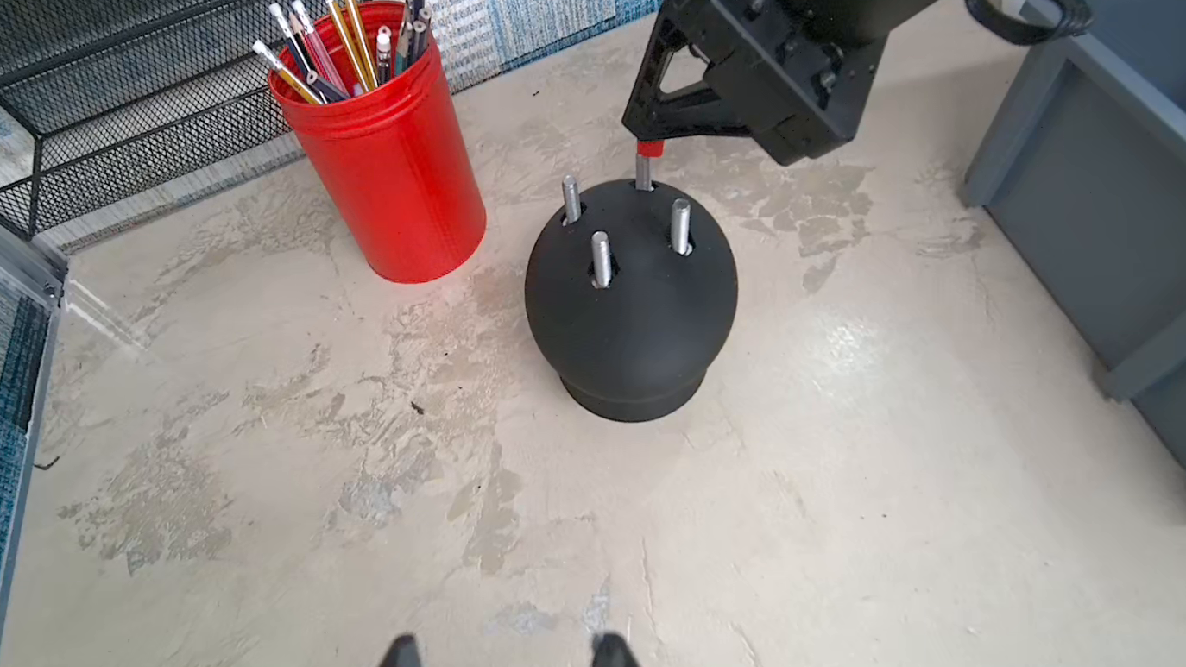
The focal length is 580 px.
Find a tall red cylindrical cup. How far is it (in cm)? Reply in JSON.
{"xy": [391, 166], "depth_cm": 36.7}
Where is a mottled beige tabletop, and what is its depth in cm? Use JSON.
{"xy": [877, 641], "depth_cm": 27.1}
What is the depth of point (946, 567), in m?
0.28
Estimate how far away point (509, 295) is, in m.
0.42
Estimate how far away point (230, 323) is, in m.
0.47
